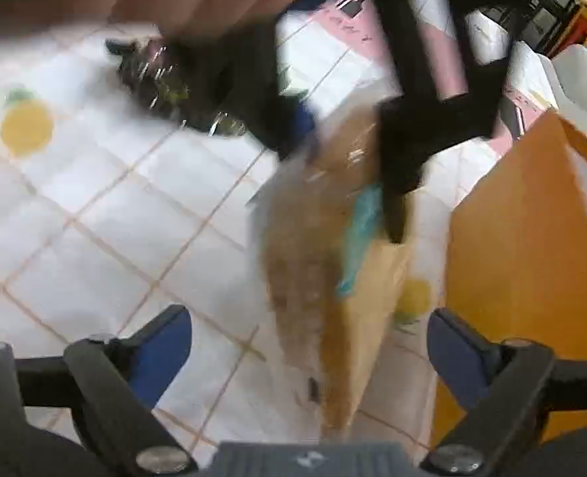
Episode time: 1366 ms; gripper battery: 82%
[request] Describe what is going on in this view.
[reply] A dark gripper is over a white tablecloth with a grid of lines and fruit prints, and a blurry, clear-and-brown package is between its parts. An orange box stands on the right, and a dark, shiny wrapped item lies toward the upper left.
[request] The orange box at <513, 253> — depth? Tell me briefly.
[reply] Somewhere near 257 mm.
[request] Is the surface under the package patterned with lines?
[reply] Yes, it is.
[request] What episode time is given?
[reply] The episode time given is 1366 ms.
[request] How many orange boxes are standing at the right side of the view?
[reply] There is one orange box at the right side.
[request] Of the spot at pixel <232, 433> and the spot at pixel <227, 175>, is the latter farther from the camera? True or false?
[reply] true
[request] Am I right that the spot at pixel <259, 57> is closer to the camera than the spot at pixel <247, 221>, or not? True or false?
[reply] true
